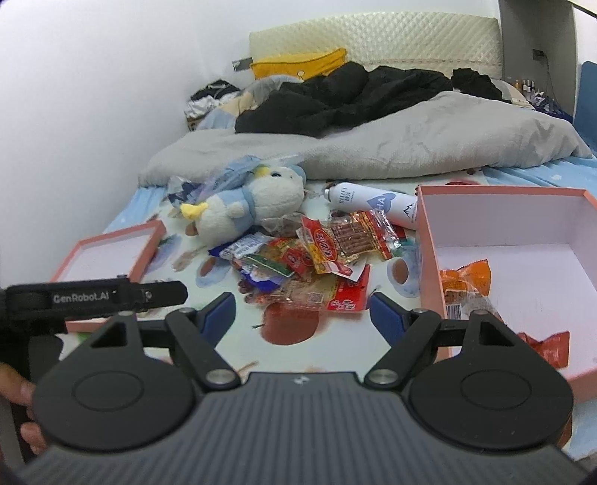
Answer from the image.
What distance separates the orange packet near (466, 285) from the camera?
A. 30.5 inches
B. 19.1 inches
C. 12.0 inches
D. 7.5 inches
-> C. 12.0 inches
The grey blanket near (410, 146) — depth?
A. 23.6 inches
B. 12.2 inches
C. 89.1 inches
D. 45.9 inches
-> A. 23.6 inches
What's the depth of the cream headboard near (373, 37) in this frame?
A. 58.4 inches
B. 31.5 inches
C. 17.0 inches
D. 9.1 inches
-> A. 58.4 inches
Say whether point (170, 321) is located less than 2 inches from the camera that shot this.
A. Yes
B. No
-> B. No
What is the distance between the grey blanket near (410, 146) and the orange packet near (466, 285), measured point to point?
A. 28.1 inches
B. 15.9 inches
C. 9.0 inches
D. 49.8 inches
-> B. 15.9 inches
